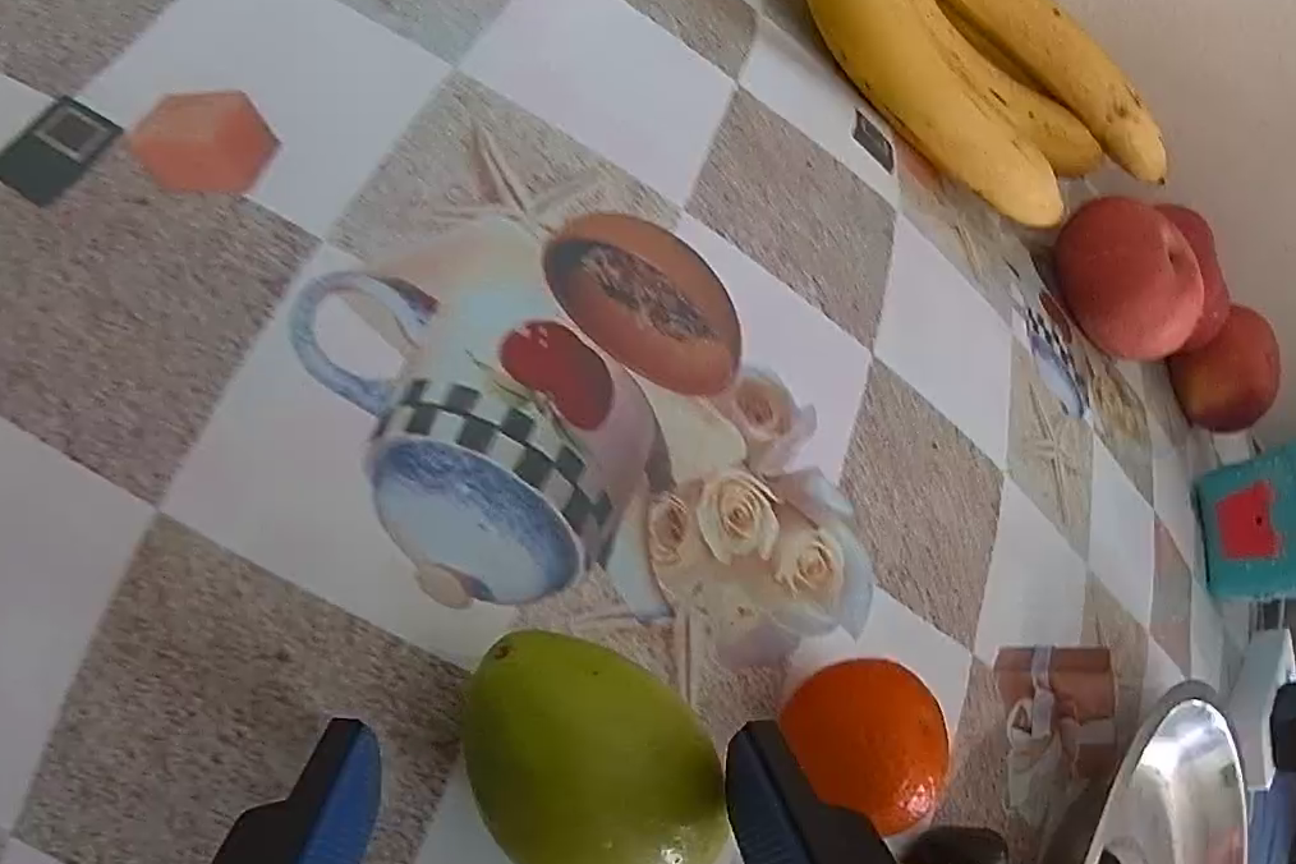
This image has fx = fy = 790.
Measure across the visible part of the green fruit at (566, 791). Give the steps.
Real size: about 3.8 cm
Edge pixels: (505, 853), (670, 688)
Apparent size = sqrt((670 - 505)^2 + (853 - 688)^2) = 233 px
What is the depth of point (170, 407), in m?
0.126
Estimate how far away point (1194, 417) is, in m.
0.335
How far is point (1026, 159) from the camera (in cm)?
23.1
